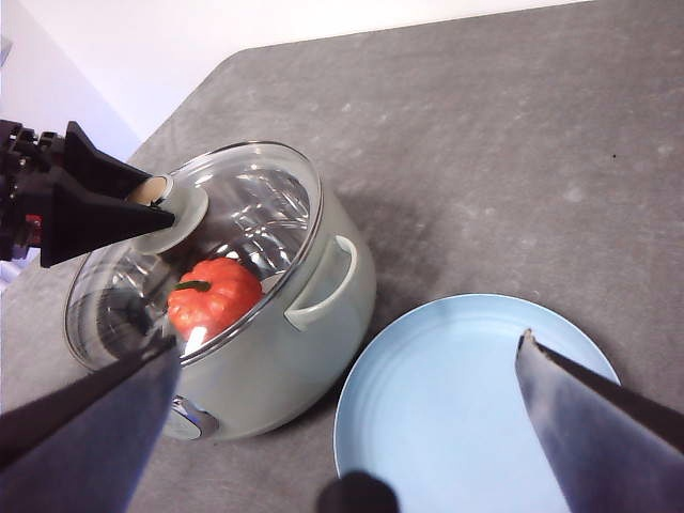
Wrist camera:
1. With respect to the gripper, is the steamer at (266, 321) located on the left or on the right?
To reach the steamer at (266, 321), the hand has to go left.
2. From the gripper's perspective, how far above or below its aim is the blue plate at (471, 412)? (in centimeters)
The vertical component of the blue plate at (471, 412)'s offset from the gripper axis, in the wrist image, is 16.1 cm down.
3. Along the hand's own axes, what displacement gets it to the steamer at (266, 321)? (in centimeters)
In the end effector's own frame, reaching the steamer at (266, 321) takes a move of 5.5 cm left, 8.4 cm down and 16.7 cm forward.
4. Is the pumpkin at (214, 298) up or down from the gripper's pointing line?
To aim directly at the pumpkin at (214, 298), the end effector must shift, in its own frame, down.
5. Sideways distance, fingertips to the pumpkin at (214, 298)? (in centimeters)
Measured sideways from the fingers, the position of the pumpkin at (214, 298) is 11.0 cm left.
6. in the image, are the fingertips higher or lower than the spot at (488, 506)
In the image, the fingertips appear higher than the spot at (488, 506).
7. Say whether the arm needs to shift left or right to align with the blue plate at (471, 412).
To center on the blue plate at (471, 412), the arm must translate right.
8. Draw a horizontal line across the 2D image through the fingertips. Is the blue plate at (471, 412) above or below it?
The blue plate at (471, 412) appears below the fingertips in the 2D image.
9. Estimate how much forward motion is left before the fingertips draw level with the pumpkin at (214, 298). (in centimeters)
The gripper's remaining advance to be level with the pumpkin at (214, 298) is 23.8 cm.
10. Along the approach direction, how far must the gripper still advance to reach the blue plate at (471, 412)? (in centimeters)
The gripper's remaining advance to be level with the blue plate at (471, 412) is 17.1 cm.
